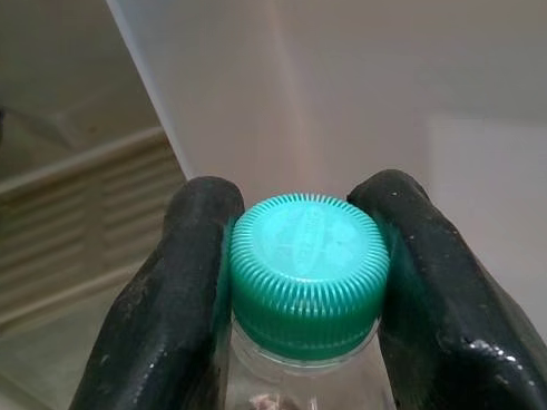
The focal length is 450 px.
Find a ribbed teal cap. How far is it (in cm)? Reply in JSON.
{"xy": [309, 253], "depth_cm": 7.5}
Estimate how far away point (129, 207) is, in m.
0.620
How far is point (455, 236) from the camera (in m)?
0.070
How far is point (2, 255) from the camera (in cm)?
60.9
